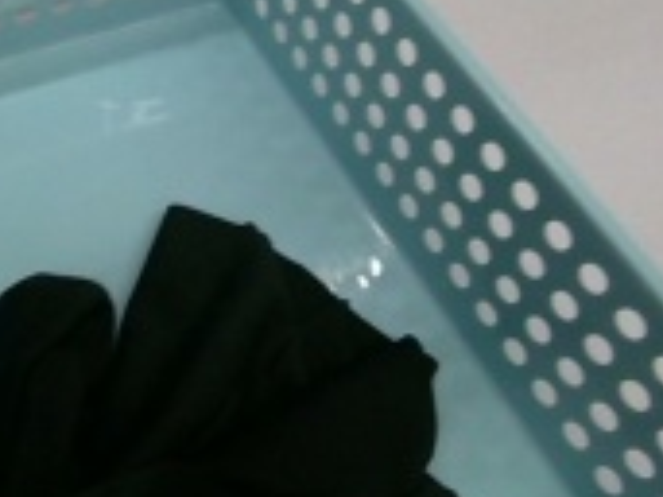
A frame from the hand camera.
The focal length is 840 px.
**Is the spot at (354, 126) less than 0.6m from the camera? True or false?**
True

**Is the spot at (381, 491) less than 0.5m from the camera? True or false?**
True

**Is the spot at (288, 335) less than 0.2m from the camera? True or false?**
False

